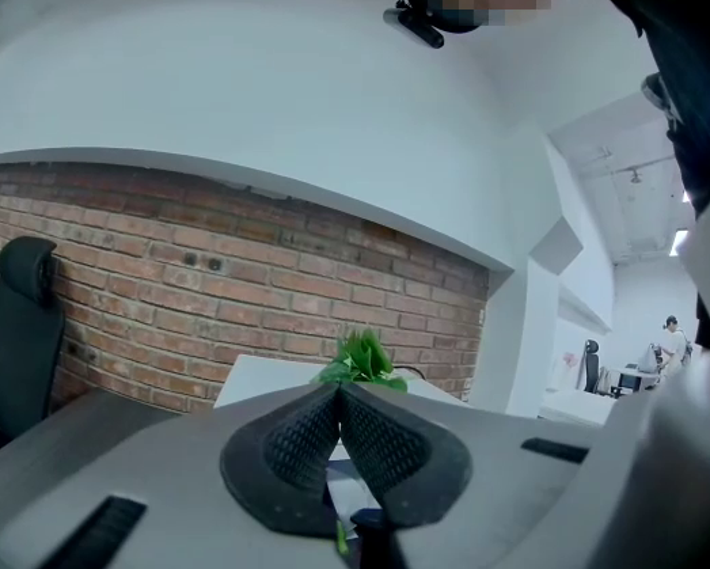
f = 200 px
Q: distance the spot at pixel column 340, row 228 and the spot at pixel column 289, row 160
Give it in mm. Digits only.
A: 241
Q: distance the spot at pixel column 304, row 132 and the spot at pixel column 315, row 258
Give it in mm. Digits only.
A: 337
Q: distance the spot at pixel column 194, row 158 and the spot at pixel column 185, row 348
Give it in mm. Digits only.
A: 472
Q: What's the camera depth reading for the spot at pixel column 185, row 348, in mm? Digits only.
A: 421
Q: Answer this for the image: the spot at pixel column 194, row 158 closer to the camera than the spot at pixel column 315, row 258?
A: yep
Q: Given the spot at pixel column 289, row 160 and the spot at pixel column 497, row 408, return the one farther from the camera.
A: spot at pixel column 497, row 408
